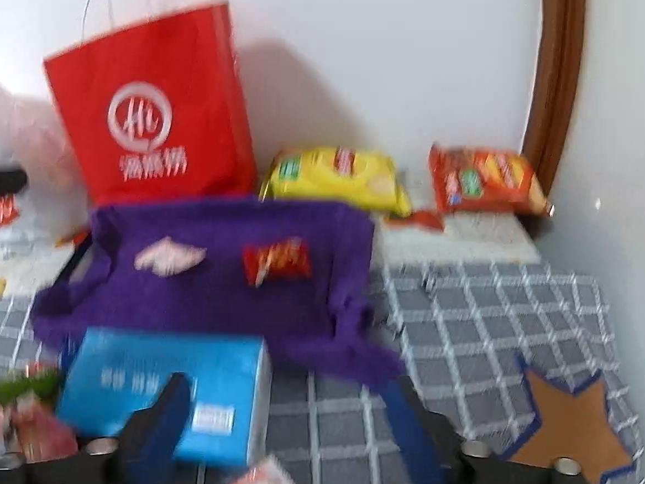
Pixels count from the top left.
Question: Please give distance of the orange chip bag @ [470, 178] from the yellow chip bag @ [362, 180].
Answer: Close to 0.157 meters.

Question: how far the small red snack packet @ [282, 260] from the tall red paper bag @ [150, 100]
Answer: Around 0.238 meters, point to point.

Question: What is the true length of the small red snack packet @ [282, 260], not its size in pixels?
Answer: That's around 0.066 meters.

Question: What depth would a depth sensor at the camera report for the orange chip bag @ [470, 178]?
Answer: It's roughly 0.403 meters from the lens.

